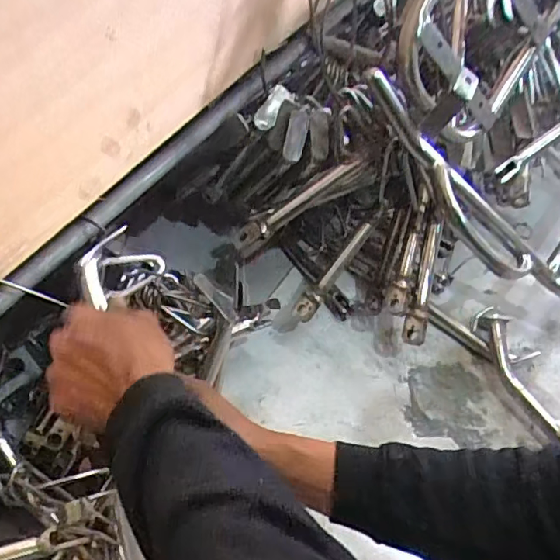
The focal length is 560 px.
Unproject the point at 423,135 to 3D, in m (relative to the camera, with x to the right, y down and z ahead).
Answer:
(0.168, -0.170, 0.660)

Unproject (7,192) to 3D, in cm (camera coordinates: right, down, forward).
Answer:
(-20.7, -6.6, 42.7)

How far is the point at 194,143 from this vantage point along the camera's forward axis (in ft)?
2.04

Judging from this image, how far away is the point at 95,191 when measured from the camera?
50.2 cm

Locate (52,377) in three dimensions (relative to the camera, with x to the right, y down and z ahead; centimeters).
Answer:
(-16.9, 7.2, 41.7)

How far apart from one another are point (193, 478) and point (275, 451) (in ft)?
0.41

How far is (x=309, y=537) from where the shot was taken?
29.8 centimetres

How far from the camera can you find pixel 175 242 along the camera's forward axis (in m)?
0.90

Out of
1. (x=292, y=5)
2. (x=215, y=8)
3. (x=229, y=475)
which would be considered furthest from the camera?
(x=292, y=5)

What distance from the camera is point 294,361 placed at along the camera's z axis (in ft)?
2.59

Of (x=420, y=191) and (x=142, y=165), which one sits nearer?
(x=142, y=165)

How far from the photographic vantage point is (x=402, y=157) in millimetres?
707

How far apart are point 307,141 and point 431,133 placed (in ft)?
0.48

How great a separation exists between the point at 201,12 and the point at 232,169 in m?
0.26

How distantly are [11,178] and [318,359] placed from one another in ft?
1.60

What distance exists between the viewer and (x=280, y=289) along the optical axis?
0.86 m

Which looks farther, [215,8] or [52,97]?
[215,8]

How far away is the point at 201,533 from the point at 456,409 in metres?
0.55

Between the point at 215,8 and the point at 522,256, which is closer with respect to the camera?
the point at 215,8

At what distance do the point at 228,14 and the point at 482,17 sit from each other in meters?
0.48

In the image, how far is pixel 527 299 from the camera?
0.87 metres

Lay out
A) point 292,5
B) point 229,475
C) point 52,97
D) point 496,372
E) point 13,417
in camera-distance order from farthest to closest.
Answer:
point 496,372 > point 13,417 > point 292,5 > point 52,97 > point 229,475

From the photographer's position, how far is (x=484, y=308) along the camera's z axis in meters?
0.85
